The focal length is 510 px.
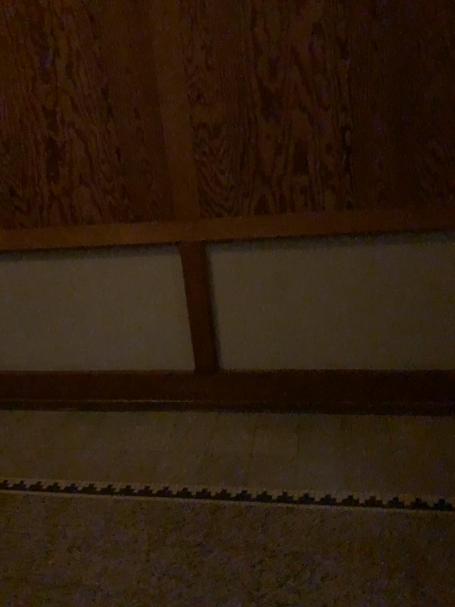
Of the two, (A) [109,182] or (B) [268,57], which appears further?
(A) [109,182]

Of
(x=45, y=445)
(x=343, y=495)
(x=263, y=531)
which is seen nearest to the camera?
(x=263, y=531)

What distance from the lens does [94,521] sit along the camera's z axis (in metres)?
1.91

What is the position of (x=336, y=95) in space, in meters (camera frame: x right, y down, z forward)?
(0.42, -0.78, 1.95)

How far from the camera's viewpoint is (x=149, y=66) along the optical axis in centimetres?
203

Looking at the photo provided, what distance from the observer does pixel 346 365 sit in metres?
2.38

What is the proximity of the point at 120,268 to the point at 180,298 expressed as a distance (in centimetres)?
32

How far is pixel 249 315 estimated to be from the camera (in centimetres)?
239

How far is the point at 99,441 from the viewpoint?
2393 mm

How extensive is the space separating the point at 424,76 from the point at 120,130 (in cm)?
122

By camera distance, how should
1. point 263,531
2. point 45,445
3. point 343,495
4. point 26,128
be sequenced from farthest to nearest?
point 45,445, point 26,128, point 343,495, point 263,531

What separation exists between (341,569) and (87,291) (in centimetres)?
163

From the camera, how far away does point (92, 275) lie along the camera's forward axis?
245 cm

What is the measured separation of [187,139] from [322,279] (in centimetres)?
84

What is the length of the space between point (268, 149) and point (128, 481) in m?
1.49

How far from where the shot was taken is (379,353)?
91.9 inches

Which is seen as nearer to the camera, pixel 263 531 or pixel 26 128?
pixel 263 531

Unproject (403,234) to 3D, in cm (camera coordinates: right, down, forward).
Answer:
(74, -26, 212)

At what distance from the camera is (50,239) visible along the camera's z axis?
7.86 ft

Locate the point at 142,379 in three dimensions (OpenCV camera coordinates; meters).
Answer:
(-0.43, 0.42, 2.58)

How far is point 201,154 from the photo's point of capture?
6.96 ft

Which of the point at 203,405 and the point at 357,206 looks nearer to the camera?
the point at 357,206

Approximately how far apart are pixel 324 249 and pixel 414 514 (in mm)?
1094
